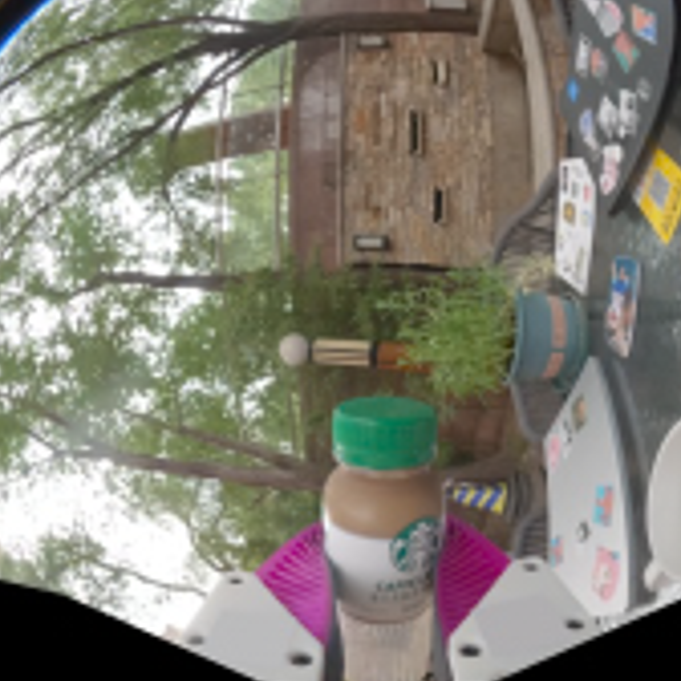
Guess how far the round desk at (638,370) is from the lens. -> 0.3 m
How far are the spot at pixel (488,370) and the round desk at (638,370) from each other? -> 0.2 m
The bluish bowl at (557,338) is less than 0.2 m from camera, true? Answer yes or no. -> no
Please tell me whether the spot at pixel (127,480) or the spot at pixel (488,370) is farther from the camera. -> the spot at pixel (127,480)
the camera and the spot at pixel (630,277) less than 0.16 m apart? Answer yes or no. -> no
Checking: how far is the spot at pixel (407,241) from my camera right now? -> 3.3 m
